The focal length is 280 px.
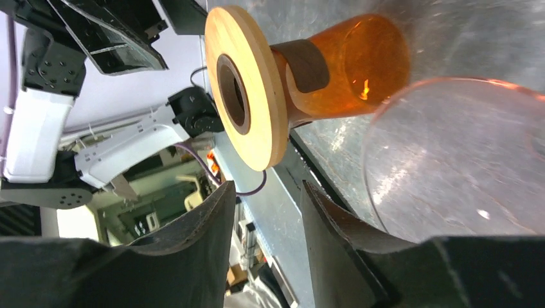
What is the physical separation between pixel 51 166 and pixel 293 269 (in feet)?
1.79

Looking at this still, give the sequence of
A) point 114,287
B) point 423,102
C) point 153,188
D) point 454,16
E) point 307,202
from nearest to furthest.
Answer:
point 114,287 < point 307,202 < point 454,16 < point 423,102 < point 153,188

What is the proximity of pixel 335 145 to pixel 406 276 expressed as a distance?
0.32 m

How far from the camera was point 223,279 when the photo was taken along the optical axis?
119mm

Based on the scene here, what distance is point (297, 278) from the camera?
684 millimetres

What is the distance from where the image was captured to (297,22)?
1.123 ft

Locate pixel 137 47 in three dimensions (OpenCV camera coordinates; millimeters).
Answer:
(-110, -88, 227)

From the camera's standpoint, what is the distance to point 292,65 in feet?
0.62

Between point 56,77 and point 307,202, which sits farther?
point 56,77

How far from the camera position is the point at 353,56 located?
215 millimetres

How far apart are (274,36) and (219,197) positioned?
1.127ft

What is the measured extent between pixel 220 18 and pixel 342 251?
0.16 meters

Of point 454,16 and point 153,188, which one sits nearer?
point 454,16

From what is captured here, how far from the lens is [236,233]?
45.08 inches

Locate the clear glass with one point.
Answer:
[463, 160]

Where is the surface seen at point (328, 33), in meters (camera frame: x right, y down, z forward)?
(0.045, -0.097, 0.220)

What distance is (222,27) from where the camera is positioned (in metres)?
0.18

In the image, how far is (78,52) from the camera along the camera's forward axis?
319 millimetres
